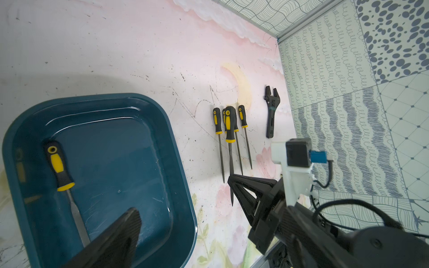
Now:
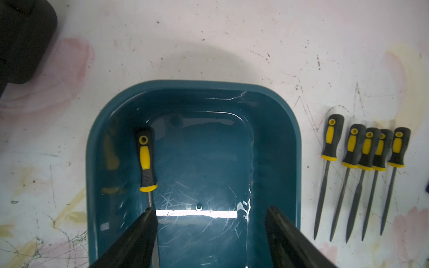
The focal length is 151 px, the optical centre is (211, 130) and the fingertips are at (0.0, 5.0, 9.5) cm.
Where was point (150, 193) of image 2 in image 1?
[69, 190]
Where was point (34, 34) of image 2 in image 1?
out of view
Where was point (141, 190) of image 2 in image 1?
[58, 190]
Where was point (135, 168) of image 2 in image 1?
[49, 176]
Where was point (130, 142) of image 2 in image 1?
[38, 154]
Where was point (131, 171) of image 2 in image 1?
[45, 179]
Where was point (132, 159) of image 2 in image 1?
[44, 168]
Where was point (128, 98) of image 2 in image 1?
[27, 118]
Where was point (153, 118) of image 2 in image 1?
[58, 132]
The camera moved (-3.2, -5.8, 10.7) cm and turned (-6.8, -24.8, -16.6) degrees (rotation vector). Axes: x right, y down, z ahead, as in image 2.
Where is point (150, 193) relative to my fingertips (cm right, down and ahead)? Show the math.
Same point in image 1: (69, 190)
Lens distortion: small
With the camera's turn undone = (69, 190) rotated by (6.8, 24.8, 16.6) degrees = (156, 135)
Parallax in y = 135 − 193 = -58 px
Pixels from centre = 135 − 130 = 5 px
Depth = (focal length × move down − pixels from centre × move ahead) / parallax = (151 × (-5.8) − 5 × 10.7) / (-58) = (-875.8 − 53.5) / (-58) = -929.3 / (-58) = 16.0 cm
Right of the camera ≈ -6.5 cm
Down from the camera ≈ 6.3 cm
Offset = (right, down, depth) − fingertips = (-6.5, 6.3, 16.0) − (0.0, 5.0, 9.5) = (-6.5, 1.3, 6.5) cm
Between the fingers? no
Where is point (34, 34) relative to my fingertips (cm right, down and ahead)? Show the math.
Same point in image 1: out of view, so can't triangulate
Depth by eye ≈ 12.0 cm
Right of the camera ≈ -14.2 cm
Down from the camera ≈ -7.2 cm
Offset = (right, down, depth) − fingertips = (-14.2, -7.2, 12.0) − (0.0, 5.0, 9.5) = (-14.2, -12.2, 2.5) cm
Between the fingers? no
